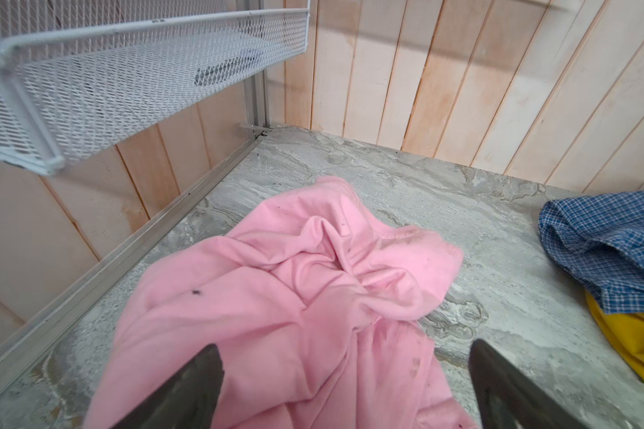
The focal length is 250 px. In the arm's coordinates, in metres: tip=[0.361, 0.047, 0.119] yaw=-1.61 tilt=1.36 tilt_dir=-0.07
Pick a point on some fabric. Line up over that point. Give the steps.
Fabric: at (628, 242)
Where the gripper would land: (326, 422)
Gap right in the image ≈ 0.292 m
Gap up in the image ≈ 0.131 m
Image right, in the arm's axes = (cos(yaw), sin(yaw)) = (cos(-1.61), sin(-1.61)) = (-0.039, -0.999)
Image up, in the arm's axes = (-sin(yaw), cos(yaw)) = (0.999, -0.039)
Move = gap right × image right + gap up × image up = 0.292 × (-0.039, -0.999) + 0.131 × (0.999, -0.039) = (0.119, -0.297) m
Goal = tip + move = (0.361, 0.047) + (0.119, -0.297) = (0.480, -0.250) m
Distance to move = √(0.119² + (-0.297)²) = 0.320 m
Lined up before moving (within 0.02 m)? 0.320 ≥ 0.02, so no
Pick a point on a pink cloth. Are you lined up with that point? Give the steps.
Pink cloth: at (316, 284)
Where the gripper would land: (326, 422)
Gap right in the image ≈ -0.013 m
Gap up in the image ≈ 0.081 m
Image right, in the arm's axes = (cos(yaw), sin(yaw)) = (cos(-1.61), sin(-1.61)) = (-0.039, -0.999)
Image up, in the arm's axes = (-sin(yaw), cos(yaw)) = (0.999, -0.039)
Move = gap right × image right + gap up × image up = -0.013 × (-0.039, -0.999) + 0.081 × (0.999, -0.039) = (0.081, 0.010) m
Goal = tip + move = (0.361, 0.047) + (0.081, 0.010) = (0.442, 0.057) m
Distance to move = √(0.081² + 0.010²) = 0.082 m
Lined up (within 0.02 m)? 0.082 ≥ 0.02, so no
